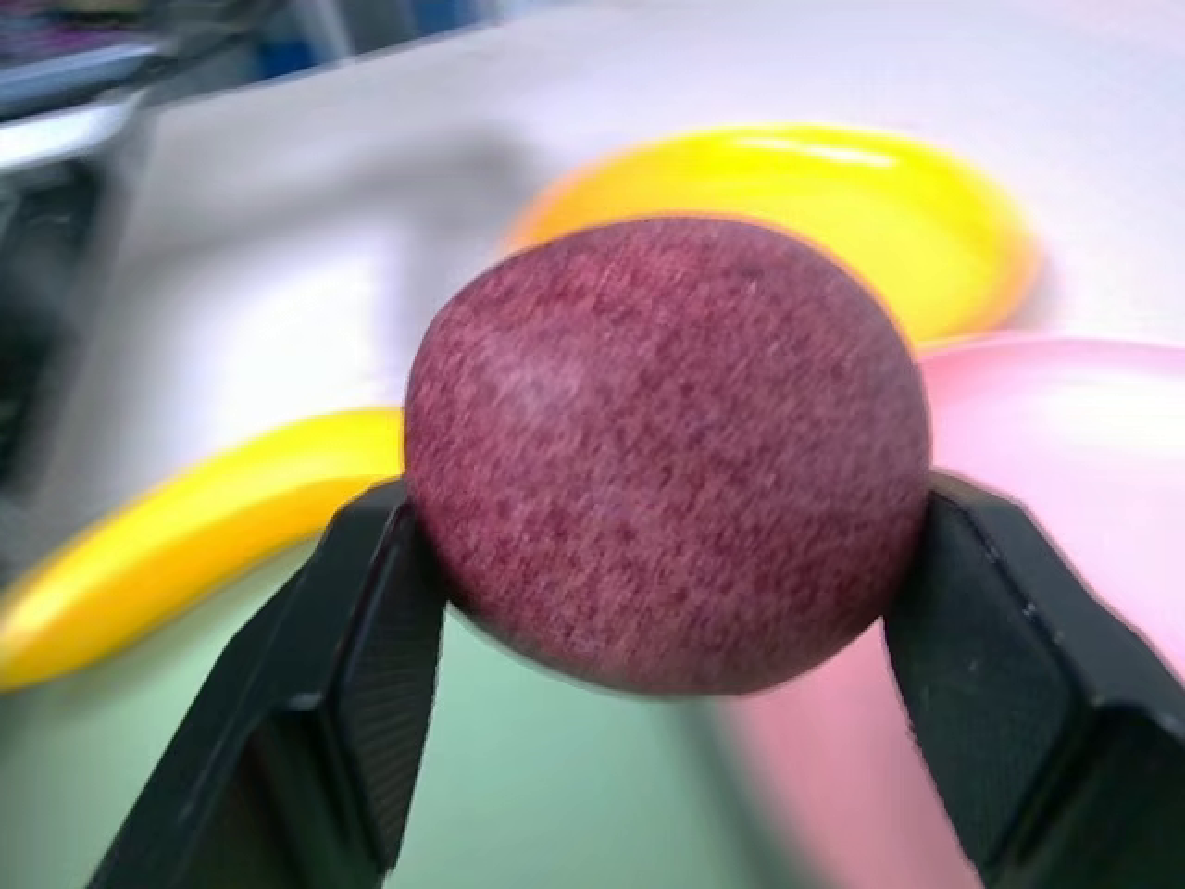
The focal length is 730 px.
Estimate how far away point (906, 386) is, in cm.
7.8
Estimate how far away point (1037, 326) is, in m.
0.253
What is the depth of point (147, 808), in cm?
5.5
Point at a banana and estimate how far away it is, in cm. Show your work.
Location: (265, 495)
Edges: (163, 486), (219, 583)
Size in the image = √((219 - 163)² + (583 - 486)²) = 112 px
True size ≈ 3.5 cm
Distance = focal length × true size / size in the image = 730 × 3.5 / 112 = 22.8 cm
